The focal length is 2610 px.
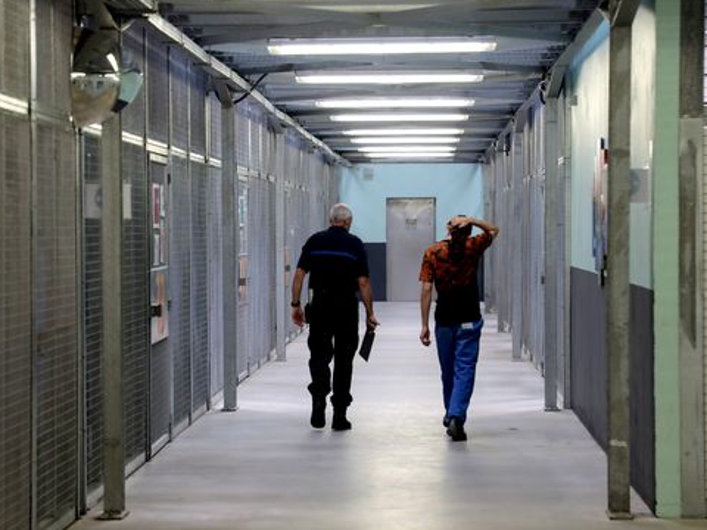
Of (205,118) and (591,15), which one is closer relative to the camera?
(591,15)

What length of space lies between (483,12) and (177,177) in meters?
2.87

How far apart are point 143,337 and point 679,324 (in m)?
3.96

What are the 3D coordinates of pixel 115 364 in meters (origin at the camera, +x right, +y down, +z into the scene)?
(-1.12, 0.47, 12.27)

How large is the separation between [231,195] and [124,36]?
19.2 ft

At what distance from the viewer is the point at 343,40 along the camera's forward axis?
1682cm

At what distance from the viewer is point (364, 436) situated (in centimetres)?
1718

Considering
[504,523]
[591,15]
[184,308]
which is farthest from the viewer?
[184,308]

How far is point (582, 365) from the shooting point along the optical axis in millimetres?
18410

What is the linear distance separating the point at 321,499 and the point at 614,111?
2.54 meters

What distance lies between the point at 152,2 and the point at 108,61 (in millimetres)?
759

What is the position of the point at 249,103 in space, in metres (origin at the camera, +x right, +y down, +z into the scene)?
(-0.95, -1.47, 23.85)

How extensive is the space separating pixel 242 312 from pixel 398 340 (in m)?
8.88

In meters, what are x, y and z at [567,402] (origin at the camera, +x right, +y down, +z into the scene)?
(1.62, 1.04, 19.76)

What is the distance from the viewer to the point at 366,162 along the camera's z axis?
48.5 m

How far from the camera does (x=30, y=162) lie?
10773 millimetres

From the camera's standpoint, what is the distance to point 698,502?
12313 millimetres

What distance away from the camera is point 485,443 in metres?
16.6

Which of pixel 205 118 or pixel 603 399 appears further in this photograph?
pixel 205 118

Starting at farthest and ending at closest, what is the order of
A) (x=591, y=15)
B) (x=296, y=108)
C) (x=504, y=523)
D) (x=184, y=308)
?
(x=296, y=108)
(x=184, y=308)
(x=591, y=15)
(x=504, y=523)

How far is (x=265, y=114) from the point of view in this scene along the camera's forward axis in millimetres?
26299

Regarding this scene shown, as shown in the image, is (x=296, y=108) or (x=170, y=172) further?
(x=296, y=108)

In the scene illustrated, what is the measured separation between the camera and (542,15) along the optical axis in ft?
50.1
